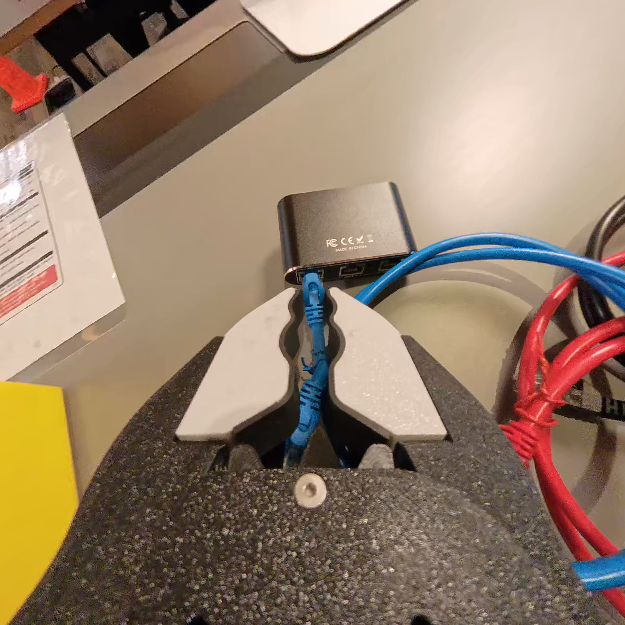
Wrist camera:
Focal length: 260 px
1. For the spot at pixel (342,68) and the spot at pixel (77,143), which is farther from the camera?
the spot at pixel (77,143)
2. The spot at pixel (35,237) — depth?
roughly 0.245 m
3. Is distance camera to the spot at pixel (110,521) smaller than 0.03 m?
no
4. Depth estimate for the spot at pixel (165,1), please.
roughly 1.501 m
